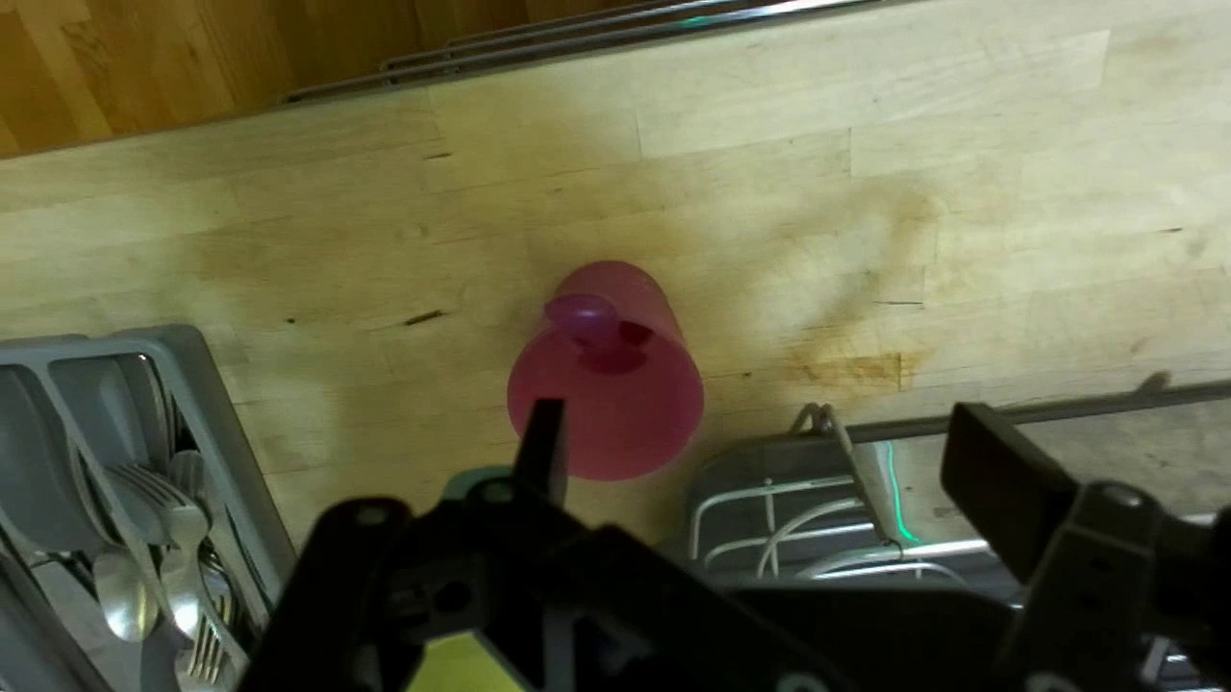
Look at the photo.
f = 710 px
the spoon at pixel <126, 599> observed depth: 42 cm
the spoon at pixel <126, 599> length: 6 cm
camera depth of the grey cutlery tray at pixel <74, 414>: 33 cm
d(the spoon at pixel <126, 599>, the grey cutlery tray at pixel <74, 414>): 16 cm
